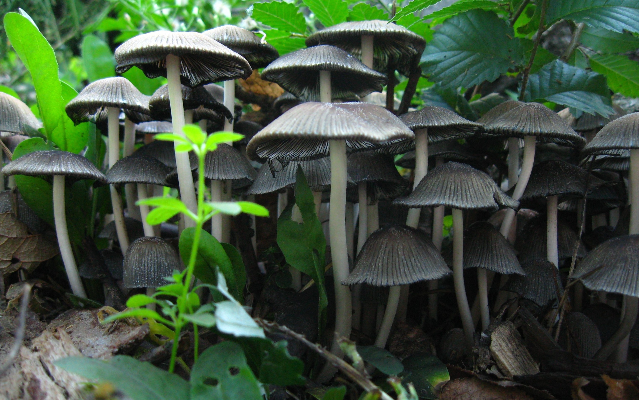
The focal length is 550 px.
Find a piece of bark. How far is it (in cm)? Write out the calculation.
Position in the image: (511, 351)
Edge pixels: (496, 327), (525, 374)
Size in the image = sqrt((525 - 496)^2 + (374 - 327)^2) = 55 px
Physical size ≈ 1.9 cm
Distance = focal length * physical size / size in the image = 550 * 1.9 / 55 = 19.0 cm
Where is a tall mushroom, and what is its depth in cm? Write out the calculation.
Position in the image: (59, 174)
Edge pixels: (48, 151), (81, 297)
Size in the image = sqrt((81 - 48)^2 + (297 - 151)^2) = 150 px
Physical size ≈ 5.6 cm
Distance = focal length * physical size / size in the image = 550 * 5.6 / 150 = 20.5 cm
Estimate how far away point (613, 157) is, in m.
0.231
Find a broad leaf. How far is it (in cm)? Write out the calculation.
Position in the image: (471, 50)
Edge pixels: (421, 63), (518, 39)
Size in the image = sqrt((518 - 421)^2 + (63 - 39)^2) = 100 px
Physical size ≈ 4.4 cm
Distance = focal length * physical size / size in the image = 550 * 4.4 / 100 = 24.2 cm
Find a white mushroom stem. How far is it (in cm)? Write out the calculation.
Position in the image: (177, 131)
Edge pixels: (170, 54), (190, 226)
Size in the image = sqrt((190 - 170)^2 + (226 - 54)^2) = 173 px
Physical size ≈ 6.7 cm
Distance = focal length * physical size / size in the image = 550 * 6.7 / 173 = 21.3 cm
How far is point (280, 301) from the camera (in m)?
0.224
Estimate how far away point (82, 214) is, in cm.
25.2
